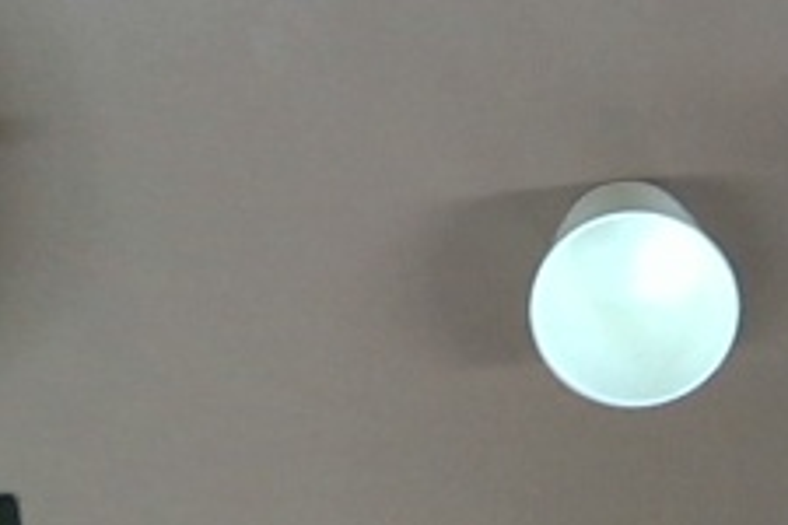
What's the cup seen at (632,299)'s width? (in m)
0.080 m
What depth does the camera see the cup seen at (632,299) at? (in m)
0.510 m
